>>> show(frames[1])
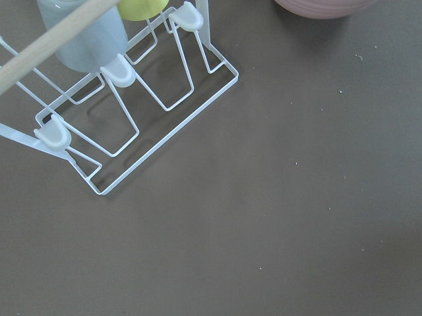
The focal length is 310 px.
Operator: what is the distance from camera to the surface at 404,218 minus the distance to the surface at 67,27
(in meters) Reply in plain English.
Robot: It's 0.143m deeper.
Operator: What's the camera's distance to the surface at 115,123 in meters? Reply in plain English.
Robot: Its depth is about 0.394m.
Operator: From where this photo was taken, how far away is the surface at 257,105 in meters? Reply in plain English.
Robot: Maybe 0.394m.
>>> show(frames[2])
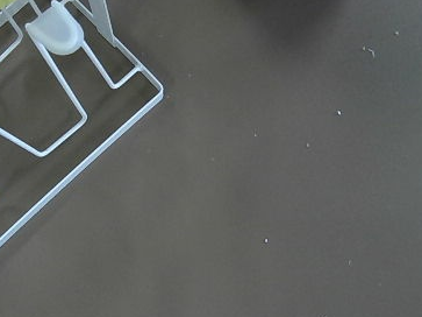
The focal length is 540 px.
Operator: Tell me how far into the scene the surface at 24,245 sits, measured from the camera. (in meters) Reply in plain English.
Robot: I'd estimate 0.380m.
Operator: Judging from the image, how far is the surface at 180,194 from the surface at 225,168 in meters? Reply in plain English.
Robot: Looks like 0.038m.
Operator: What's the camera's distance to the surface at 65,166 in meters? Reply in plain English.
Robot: The surface at 65,166 sits about 0.394m away.
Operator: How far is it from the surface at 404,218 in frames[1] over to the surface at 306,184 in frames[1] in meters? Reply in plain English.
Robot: Roughly 0.121m.
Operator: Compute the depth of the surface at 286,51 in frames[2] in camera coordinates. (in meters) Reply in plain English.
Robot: It's 0.426m away.
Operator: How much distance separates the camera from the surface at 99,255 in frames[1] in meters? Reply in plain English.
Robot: Roughly 0.368m.
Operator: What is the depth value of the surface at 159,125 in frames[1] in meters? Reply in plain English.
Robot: It's roughly 0.393m from the lens.
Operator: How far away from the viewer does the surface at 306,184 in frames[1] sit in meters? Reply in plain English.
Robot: The depth is 0.376m.
